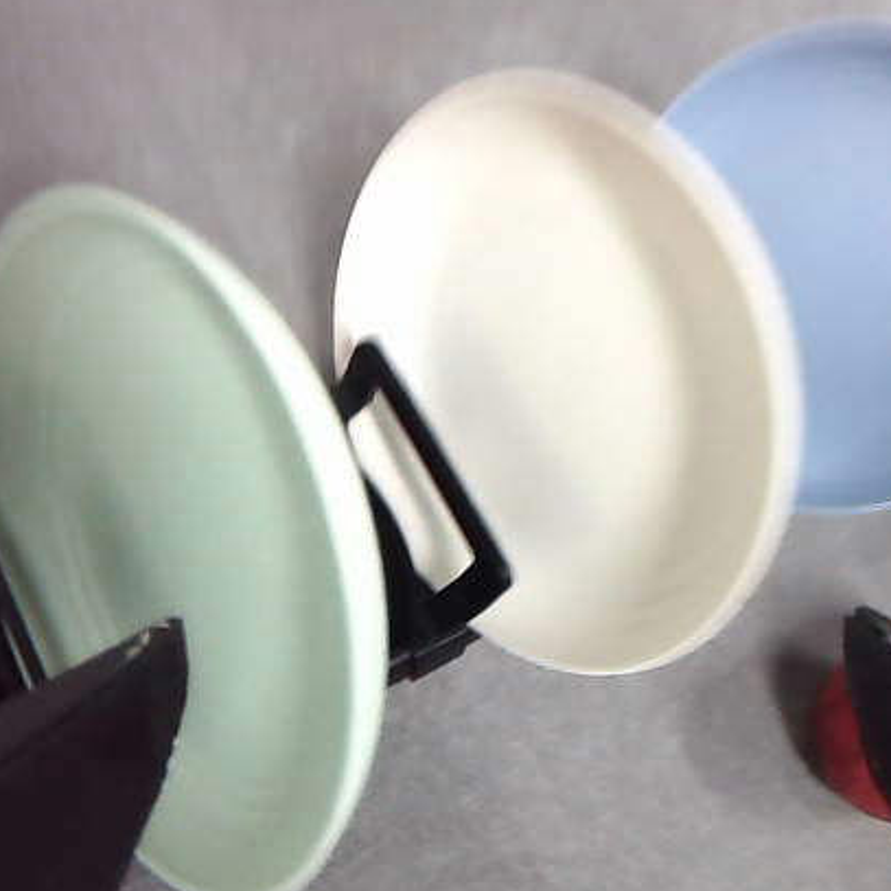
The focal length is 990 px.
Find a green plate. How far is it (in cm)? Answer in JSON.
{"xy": [163, 467], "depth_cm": 29.1}
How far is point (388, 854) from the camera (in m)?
0.359
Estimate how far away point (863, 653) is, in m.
0.128
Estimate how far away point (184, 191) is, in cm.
45.8
